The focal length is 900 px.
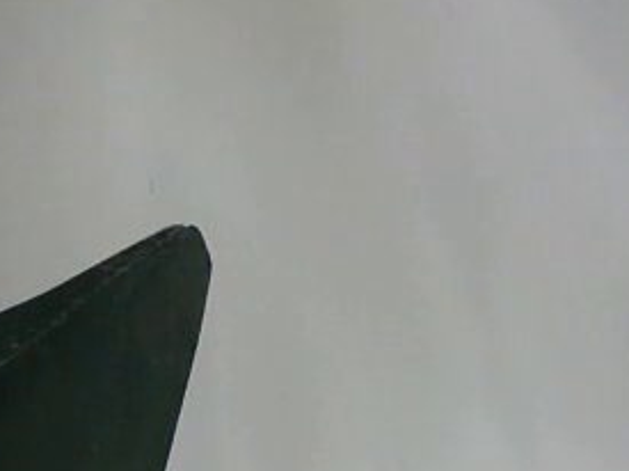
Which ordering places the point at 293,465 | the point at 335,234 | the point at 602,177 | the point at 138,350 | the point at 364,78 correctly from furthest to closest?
the point at 602,177
the point at 364,78
the point at 335,234
the point at 293,465
the point at 138,350

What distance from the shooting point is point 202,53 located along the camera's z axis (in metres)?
0.482

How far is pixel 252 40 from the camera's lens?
1.632 feet

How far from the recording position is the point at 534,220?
1.716ft

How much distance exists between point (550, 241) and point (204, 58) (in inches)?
8.82

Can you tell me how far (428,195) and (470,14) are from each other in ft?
0.466

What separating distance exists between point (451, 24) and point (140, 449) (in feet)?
1.549

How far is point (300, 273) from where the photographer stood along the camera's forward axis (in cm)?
45.7

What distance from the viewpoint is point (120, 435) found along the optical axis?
121 mm

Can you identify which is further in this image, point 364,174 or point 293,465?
point 364,174

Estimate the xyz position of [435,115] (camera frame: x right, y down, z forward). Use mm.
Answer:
(72, -71, 525)

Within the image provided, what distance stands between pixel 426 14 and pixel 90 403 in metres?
0.477

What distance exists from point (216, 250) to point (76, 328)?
1.111 ft

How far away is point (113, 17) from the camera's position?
18.51 inches

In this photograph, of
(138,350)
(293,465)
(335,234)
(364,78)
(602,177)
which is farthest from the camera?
(602,177)

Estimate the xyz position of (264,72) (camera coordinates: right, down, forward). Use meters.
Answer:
(-0.027, -0.090, 0.492)

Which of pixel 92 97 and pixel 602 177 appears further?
pixel 602 177

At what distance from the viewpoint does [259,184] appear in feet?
1.530

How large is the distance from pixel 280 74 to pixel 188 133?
2.60 inches

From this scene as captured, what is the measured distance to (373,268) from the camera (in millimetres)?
473

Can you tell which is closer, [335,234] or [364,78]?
[335,234]

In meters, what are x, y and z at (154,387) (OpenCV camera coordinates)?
(-0.022, 0.021, 0.133)

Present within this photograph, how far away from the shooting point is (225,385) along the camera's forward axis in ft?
1.392
